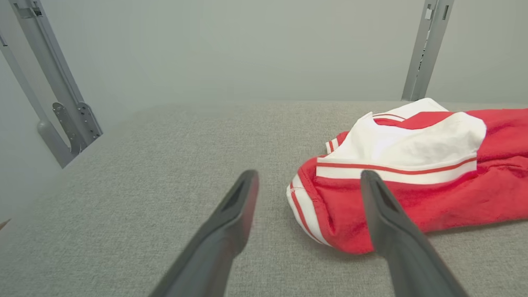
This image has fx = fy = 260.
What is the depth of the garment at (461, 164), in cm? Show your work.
Real span ≈ 11.1 cm
Edge pixels: (451, 111), (474, 225)
Span in the image = √((474 - 451)² + (225 - 111)²) = 116 px
Distance from the camera = focal length × real span / span in the image = 260 × 11.1 / 116 = 24.9 cm
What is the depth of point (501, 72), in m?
0.750
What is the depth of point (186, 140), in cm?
34.1
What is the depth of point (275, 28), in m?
0.661
